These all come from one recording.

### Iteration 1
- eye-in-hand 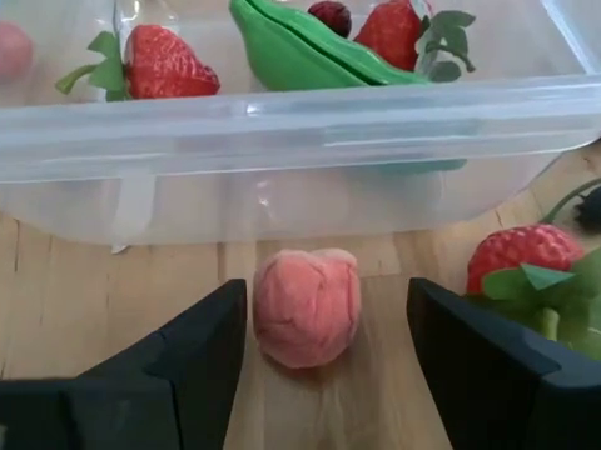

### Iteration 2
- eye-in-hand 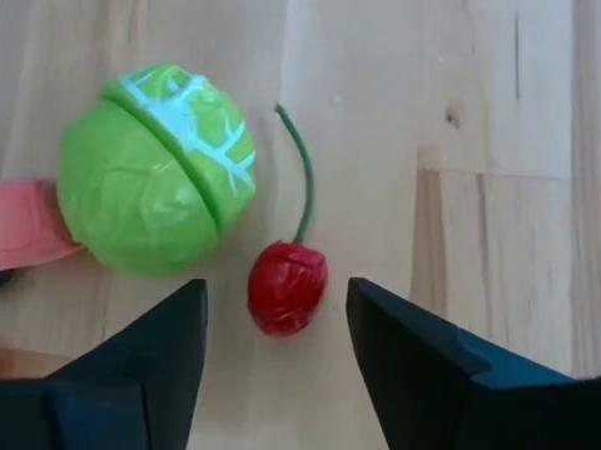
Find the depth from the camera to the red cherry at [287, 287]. From the lens, the red cherry at [287, 287] is about 10.6 centimetres away.
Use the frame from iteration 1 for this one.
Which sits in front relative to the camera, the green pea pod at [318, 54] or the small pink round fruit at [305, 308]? In the comparison between the green pea pod at [318, 54] and the small pink round fruit at [305, 308], the closer to the camera is the small pink round fruit.
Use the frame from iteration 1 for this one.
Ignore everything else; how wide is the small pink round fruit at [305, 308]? The real-world width of the small pink round fruit at [305, 308] is close to 2.6 centimetres.
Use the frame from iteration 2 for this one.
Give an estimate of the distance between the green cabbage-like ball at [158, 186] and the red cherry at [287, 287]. Straight-line distance, the green cabbage-like ball at [158, 186] to the red cherry at [287, 287]: 4.2 centimetres.
